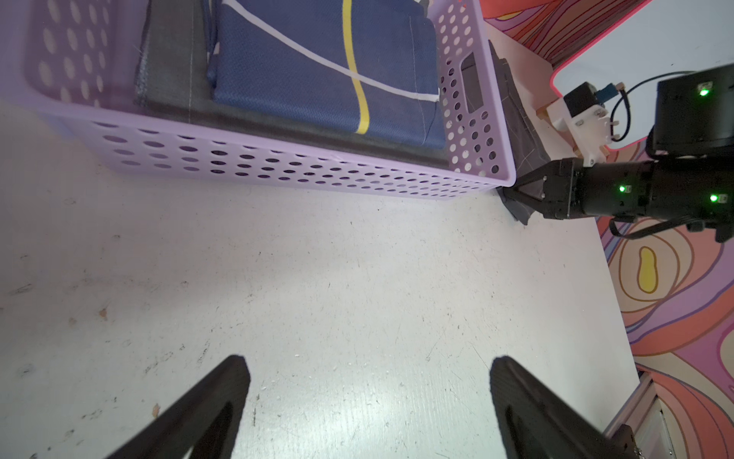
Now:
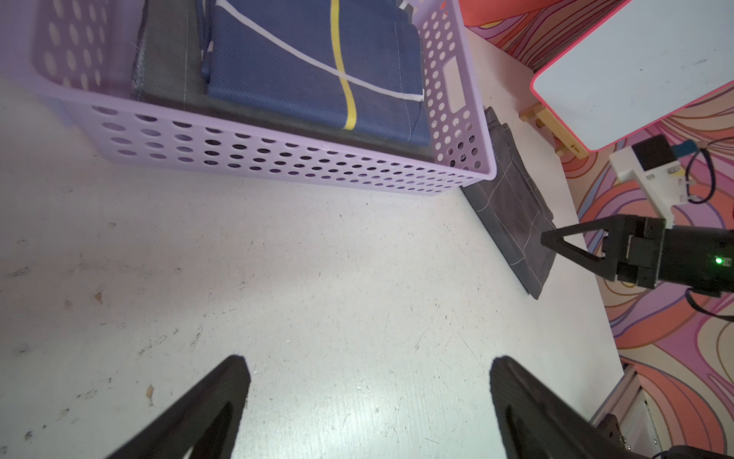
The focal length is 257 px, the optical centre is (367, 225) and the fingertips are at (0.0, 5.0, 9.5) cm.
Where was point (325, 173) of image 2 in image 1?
[336, 181]
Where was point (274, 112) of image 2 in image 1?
[283, 117]
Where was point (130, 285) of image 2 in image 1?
[135, 300]
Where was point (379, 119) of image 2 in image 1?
[393, 121]
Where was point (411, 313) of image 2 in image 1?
[422, 323]
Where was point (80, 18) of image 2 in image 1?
[79, 21]
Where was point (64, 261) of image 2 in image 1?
[67, 277]
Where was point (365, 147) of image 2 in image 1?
[377, 153]
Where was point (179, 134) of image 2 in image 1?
[184, 146]
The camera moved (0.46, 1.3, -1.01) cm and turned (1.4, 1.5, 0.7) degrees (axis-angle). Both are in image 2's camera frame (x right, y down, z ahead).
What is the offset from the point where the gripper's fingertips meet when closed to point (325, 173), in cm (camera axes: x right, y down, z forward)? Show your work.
Match in image 1: (336, 181)
Lens distortion: small, but non-square pixels can throw off triangulation
Estimated depth: about 22.2 cm
Right of the camera: about -3.6 cm
Down from the camera: about -4.2 cm
Offset = (right, down, depth) - fingertips = (-3.6, -4.2, 22.2) - (0.0, 5.0, 9.5) = (-3.6, -9.2, 12.7) cm
Is that point where the fingertips would close? no
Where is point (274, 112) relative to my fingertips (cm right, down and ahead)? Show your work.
Match in image 1: (283, 117)
Lens distortion: small
With the camera's turn undone = (283, 117) rotated by (-1.4, -1.5, -0.7) degrees = (275, 124)
Parallax in y = 124 - 112 = 12 px
Pixels from centre = 124 - 225 = -101 px
Depth = (focal length * move down - pixels from centre * move ahead) / parallax = (257 * 1.3 - (-101) * (-1.01)) / 12 = (334.1 - 102.01) / 12 = 232.09 / 12 = 19.3 cm
Right of the camera: about -7.0 cm
Down from the camera: about -8.0 cm
Offset = (right, down, depth) - fingertips = (-7.0, -8.0, 19.3) - (0.0, 5.0, 9.5) = (-7.0, -13.0, 9.8) cm
Is that point where the fingertips would close? no
